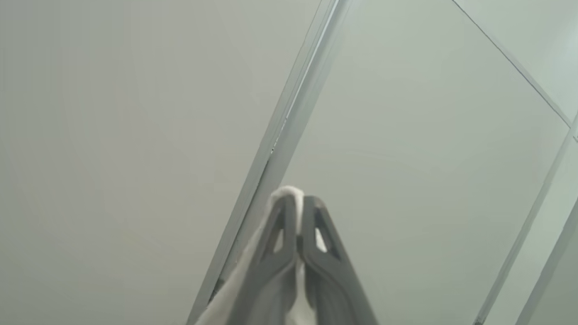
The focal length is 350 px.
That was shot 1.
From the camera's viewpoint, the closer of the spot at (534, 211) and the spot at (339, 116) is the spot at (339, 116).
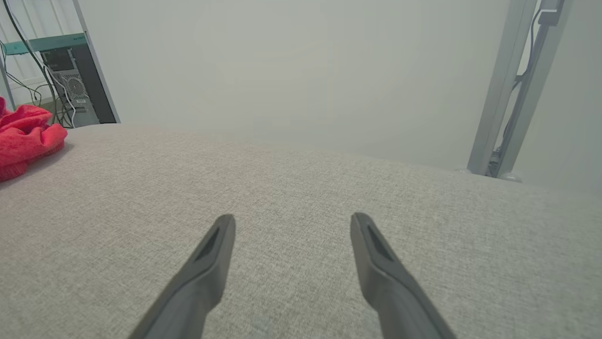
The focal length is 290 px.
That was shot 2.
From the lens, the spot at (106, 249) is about 15.7 cm away.
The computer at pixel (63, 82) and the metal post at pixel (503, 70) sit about 168.0 cm from each other.
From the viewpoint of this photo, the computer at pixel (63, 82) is 131.1 cm away.
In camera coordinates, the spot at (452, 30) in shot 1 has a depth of 78.3 cm.
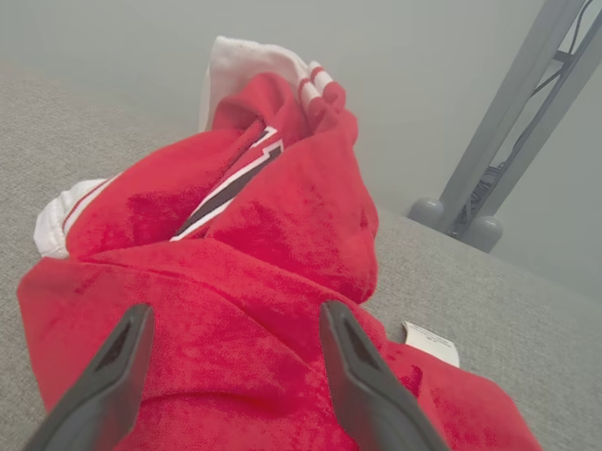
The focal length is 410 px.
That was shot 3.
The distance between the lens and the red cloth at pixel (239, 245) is 12.7 cm.
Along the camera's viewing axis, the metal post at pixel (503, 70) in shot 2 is 44.1 cm out.
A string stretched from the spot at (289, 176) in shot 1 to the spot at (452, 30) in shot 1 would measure 50.1 cm.
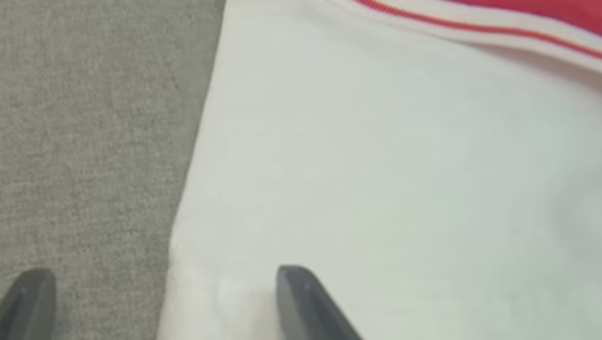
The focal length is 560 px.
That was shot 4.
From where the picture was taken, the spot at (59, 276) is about 10.4 cm away.
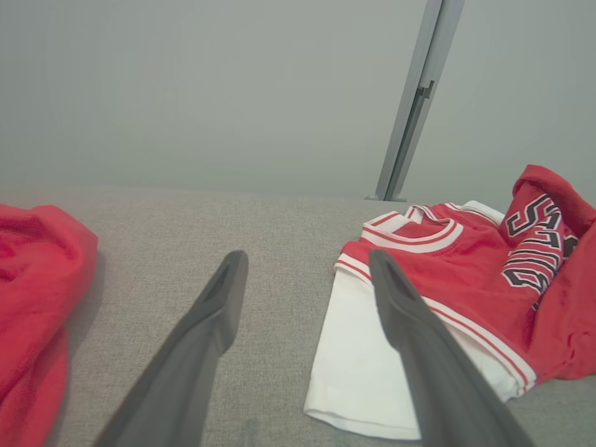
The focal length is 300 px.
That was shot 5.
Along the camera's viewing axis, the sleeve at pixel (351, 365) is 18.3 cm out.
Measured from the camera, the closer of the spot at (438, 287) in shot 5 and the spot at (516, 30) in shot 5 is the spot at (438, 287) in shot 5.
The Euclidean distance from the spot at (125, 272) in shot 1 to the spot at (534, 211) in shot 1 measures 127.2 cm.
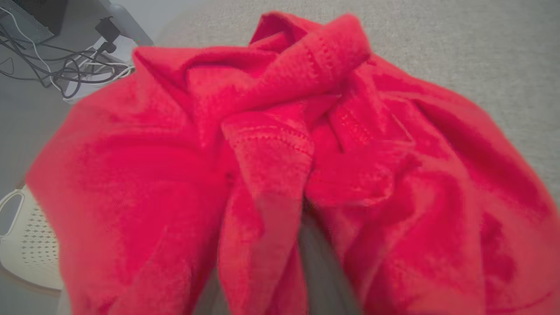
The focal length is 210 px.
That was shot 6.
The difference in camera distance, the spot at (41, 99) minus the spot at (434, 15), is 58.8 cm.
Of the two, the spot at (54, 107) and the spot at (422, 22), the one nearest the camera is the spot at (422, 22).
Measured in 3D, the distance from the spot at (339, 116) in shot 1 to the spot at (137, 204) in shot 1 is 39.8 cm.
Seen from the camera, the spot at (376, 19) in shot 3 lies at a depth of 49.2 cm.
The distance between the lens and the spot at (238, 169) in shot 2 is 25.6 cm.
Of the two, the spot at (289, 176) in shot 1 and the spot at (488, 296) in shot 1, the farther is the spot at (488, 296) in shot 1.
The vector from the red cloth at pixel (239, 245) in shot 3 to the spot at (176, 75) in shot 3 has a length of 55.8 cm.
